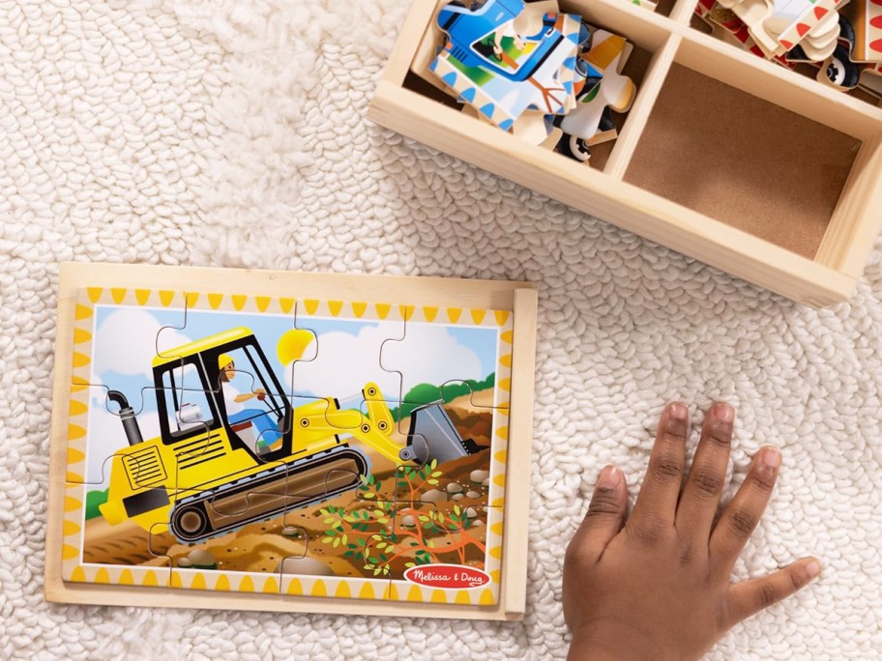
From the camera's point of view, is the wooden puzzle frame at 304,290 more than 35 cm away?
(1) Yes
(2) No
1
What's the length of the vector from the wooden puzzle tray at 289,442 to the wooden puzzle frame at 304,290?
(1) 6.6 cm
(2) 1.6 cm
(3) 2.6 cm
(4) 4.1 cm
1
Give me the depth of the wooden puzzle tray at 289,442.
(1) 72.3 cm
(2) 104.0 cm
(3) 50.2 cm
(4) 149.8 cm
3
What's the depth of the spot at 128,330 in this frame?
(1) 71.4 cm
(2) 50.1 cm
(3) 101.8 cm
2
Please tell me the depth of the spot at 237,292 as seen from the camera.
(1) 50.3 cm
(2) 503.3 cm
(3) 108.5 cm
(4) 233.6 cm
1
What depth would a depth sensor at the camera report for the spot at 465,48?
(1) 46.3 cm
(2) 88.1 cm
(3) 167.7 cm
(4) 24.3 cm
1
